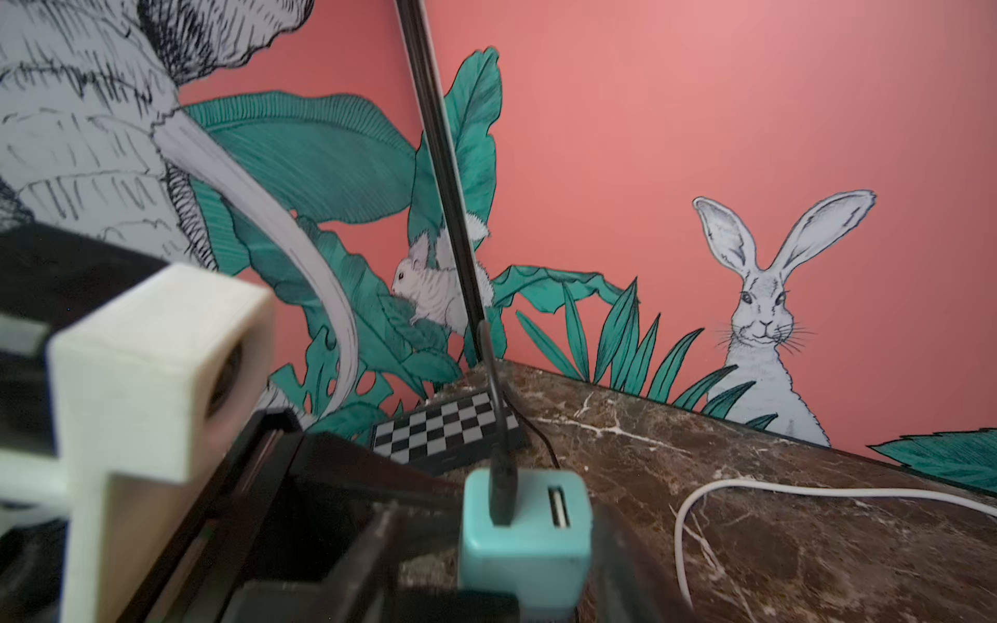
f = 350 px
how far to the teal charger block from the fingertips
Measure in centimetres. Tell me briefly.
Answer:
About 1.2 cm straight-line.
